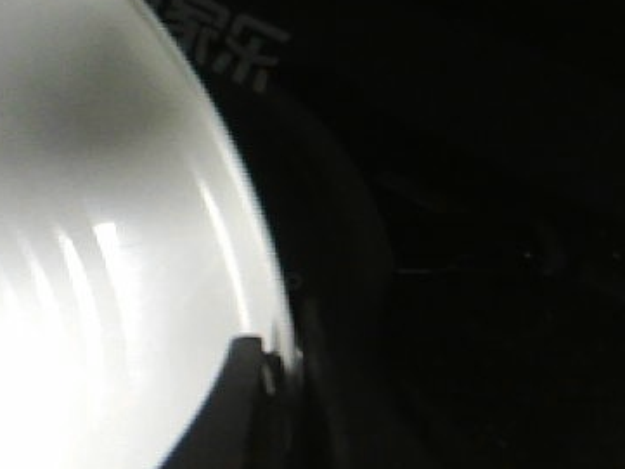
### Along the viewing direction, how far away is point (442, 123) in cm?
Around 18.3 cm.

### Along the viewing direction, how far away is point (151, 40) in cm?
Around 13.5 cm.

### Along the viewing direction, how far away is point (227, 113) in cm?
Around 19.0 cm.

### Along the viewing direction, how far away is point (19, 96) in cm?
Around 14.2 cm.

